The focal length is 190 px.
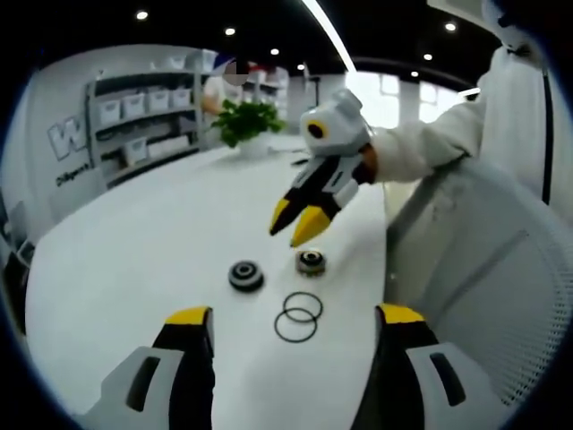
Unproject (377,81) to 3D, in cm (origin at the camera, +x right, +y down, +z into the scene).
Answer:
(230.9, -369.7, 371.1)

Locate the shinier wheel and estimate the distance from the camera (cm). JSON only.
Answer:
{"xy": [311, 261], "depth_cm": 23.9}

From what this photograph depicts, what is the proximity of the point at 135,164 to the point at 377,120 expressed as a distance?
524.8 centimetres

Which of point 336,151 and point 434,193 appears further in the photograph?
point 434,193

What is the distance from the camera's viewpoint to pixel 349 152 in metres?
0.216

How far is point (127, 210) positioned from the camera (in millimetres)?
429

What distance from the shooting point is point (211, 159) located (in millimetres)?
942

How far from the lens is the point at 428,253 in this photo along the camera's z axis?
22.3cm

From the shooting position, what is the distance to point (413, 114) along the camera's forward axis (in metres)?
3.717

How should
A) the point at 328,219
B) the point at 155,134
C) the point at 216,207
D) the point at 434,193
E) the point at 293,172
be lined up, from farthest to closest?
the point at 155,134 → the point at 293,172 → the point at 216,207 → the point at 434,193 → the point at 328,219

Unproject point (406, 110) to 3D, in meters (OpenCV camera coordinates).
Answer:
(3.077, -2.914, 3.751)

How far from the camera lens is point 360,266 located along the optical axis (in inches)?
9.95

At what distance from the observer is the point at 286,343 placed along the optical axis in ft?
0.525

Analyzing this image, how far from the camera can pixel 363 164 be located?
20.7 cm

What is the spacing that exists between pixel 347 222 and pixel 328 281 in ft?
0.517

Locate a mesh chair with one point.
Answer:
(484, 295)

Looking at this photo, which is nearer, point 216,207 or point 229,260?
point 229,260

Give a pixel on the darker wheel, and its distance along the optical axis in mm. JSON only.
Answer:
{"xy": [246, 275], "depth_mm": 216}

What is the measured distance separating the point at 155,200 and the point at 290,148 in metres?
0.830

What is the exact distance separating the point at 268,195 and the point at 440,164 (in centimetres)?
38.5
